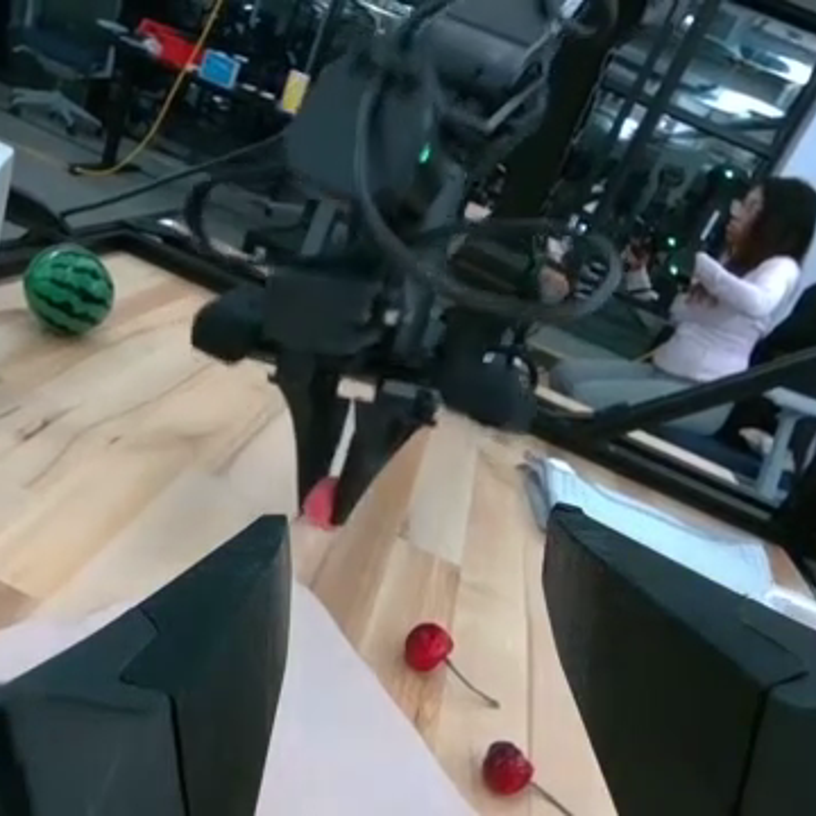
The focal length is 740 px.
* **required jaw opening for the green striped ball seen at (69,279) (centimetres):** 5.8
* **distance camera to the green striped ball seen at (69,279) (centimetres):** 51.1
